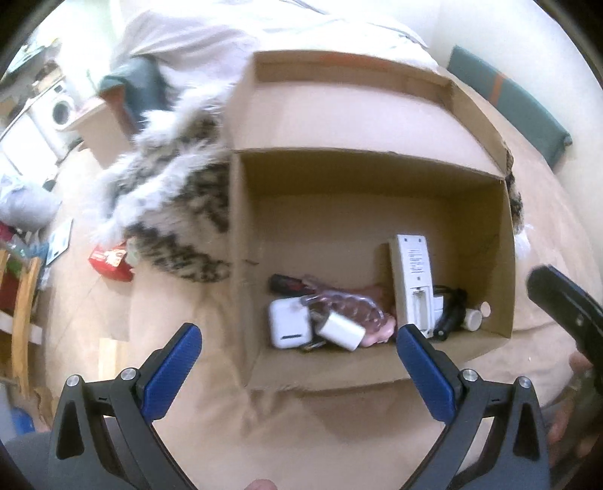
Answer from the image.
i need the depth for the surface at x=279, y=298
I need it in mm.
254 mm
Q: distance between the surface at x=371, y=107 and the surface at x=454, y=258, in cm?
21.9 cm
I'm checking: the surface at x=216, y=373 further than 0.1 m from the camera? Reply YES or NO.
YES
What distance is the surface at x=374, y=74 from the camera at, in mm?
232 mm
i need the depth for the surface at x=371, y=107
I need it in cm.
20.5 cm
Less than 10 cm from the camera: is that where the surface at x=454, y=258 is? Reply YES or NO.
NO
